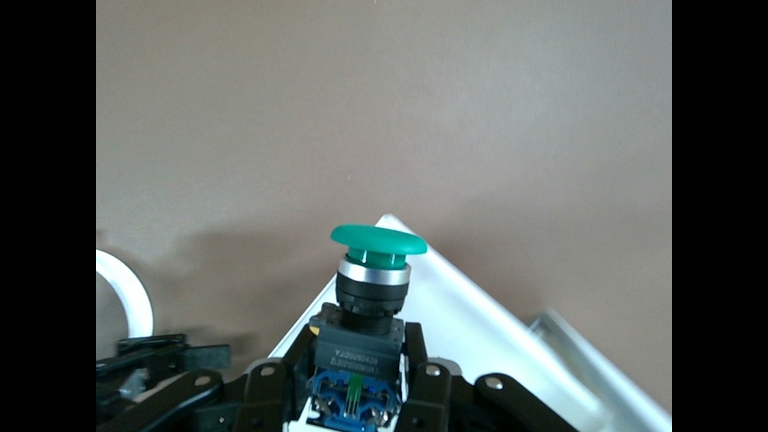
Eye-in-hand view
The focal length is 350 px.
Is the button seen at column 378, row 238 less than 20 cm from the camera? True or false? true
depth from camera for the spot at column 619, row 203 31.5 cm
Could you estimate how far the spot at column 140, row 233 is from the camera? 39.1 cm
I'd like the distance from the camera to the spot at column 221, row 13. 34.5 cm
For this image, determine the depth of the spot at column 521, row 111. 31.8 cm
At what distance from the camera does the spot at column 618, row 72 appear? 30.2 cm
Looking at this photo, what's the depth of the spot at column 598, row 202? 31.7 cm
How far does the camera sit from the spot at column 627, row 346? 32.9 cm
